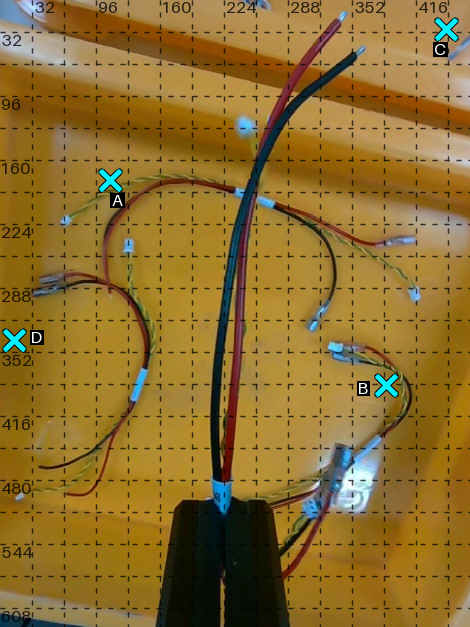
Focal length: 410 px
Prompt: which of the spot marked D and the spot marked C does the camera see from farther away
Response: Of the spot marked D and the spot marked C, the one with the larger depth is the spot marked D.

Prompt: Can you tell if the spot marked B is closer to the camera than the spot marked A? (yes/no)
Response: No

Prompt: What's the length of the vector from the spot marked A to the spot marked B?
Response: Measured in 3D, the distance from the spot marked A to the spot marked B is 21 centimeters.

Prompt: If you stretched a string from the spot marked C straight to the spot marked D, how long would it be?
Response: The spot marked C and the spot marked D are 30 centimeters apart.

